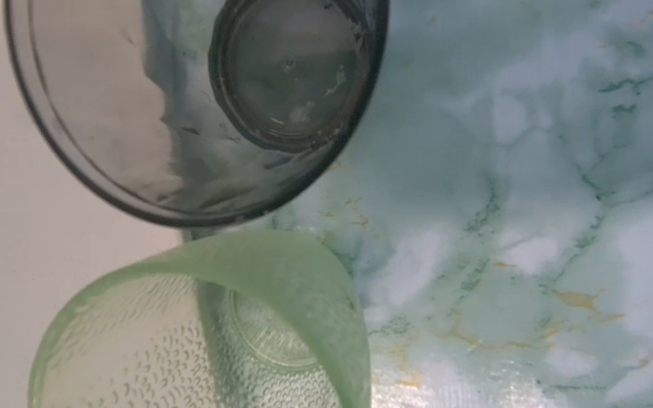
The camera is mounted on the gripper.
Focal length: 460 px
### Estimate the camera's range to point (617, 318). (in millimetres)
149 millimetres

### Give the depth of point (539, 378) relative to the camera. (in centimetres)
15.7 centimetres

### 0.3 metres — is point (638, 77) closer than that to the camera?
yes

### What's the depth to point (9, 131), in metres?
0.176 metres

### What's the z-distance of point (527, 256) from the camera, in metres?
0.151 metres

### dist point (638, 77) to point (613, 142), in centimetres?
1.9 centimetres

